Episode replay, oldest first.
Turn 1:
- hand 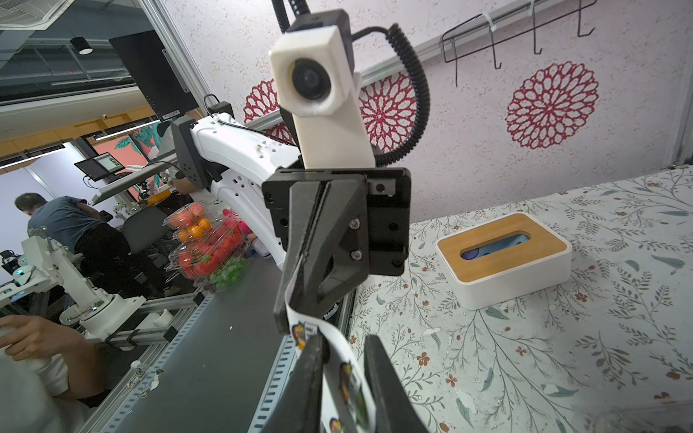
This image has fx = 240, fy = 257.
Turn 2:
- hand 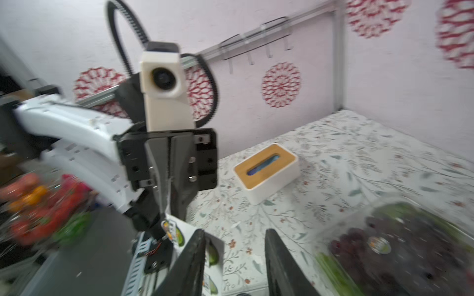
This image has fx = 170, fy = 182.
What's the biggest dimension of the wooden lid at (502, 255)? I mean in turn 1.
I'd put the wooden lid at (502, 255) at 17.0 cm.

